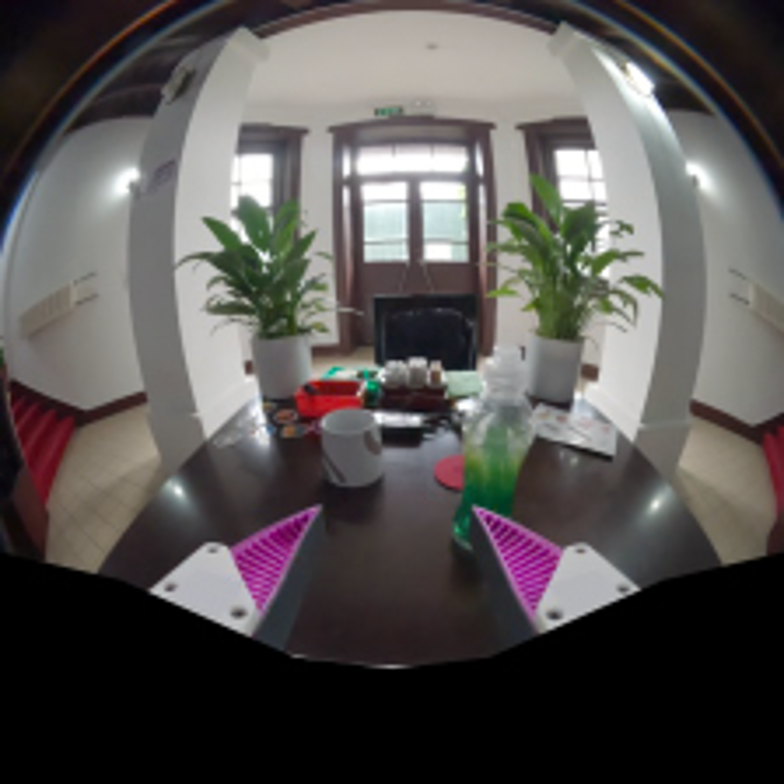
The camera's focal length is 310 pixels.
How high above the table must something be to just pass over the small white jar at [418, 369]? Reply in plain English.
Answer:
Its top is 3.4 inches up.
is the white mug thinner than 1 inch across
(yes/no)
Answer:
No
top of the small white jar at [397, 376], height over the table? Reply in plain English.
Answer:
It reaches 3.2 inches.
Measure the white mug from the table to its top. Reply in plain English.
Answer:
I'd say 3.6 inches.
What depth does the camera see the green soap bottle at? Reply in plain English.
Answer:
The depth is 9.9 inches.
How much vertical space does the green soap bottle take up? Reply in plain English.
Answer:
It stands 8.9 inches high.
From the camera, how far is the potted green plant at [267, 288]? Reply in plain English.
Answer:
The camera is 24.2 inches from the potted green plant at [267, 288].
